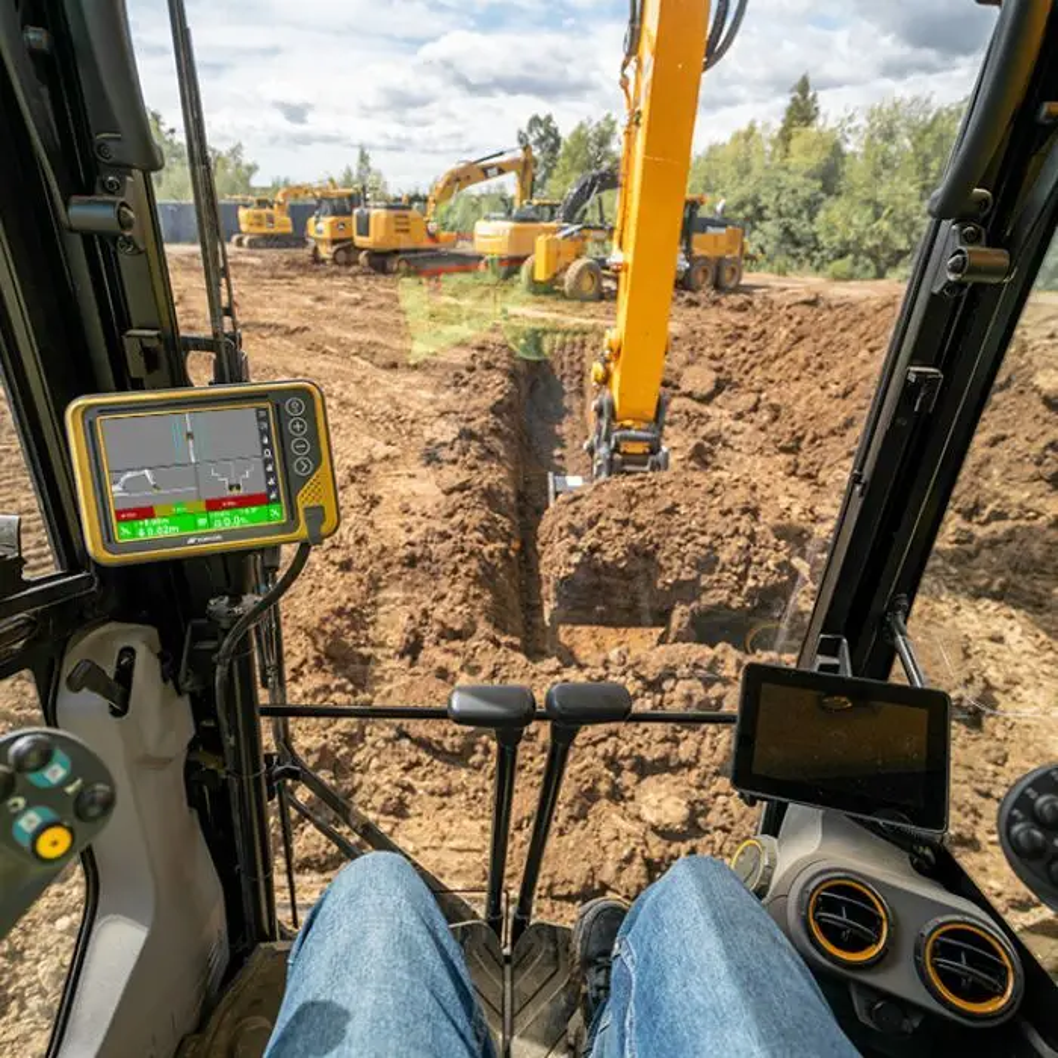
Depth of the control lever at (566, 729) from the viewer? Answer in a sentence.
Looking through the camera, the control lever at (566, 729) is about 114.2 centimeters away.
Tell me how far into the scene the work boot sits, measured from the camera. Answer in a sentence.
Looking through the camera, the work boot is about 122.4 centimeters away.
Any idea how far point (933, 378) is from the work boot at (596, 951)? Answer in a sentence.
The direct distance between point (933, 378) and the work boot at (596, 951) works out to 84.2 centimeters.
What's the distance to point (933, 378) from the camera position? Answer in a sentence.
Judging by eye, point (933, 378) is 115.9 centimeters from the camera.
